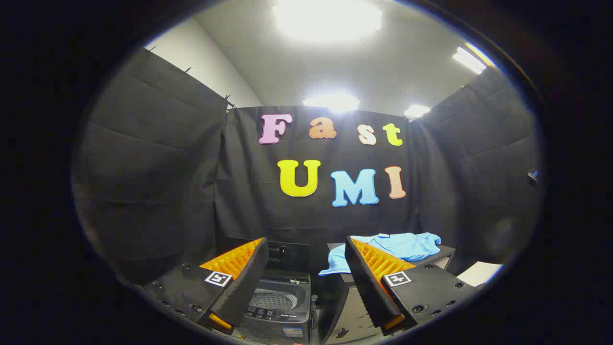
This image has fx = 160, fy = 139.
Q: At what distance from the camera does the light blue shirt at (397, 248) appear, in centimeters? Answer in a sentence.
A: Along the camera's viewing axis, the light blue shirt at (397, 248) is 39 cm out.
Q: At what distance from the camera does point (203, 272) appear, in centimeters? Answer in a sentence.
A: Along the camera's viewing axis, point (203, 272) is 6 cm out.
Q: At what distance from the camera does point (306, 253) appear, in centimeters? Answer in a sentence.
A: Along the camera's viewing axis, point (306, 253) is 55 cm out.
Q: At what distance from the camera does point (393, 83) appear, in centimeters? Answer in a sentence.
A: Along the camera's viewing axis, point (393, 83) is 217 cm out.
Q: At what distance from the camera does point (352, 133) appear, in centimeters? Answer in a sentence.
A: Along the camera's viewing axis, point (352, 133) is 130 cm out.
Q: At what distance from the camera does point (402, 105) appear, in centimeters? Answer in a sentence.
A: Along the camera's viewing axis, point (402, 105) is 282 cm out.
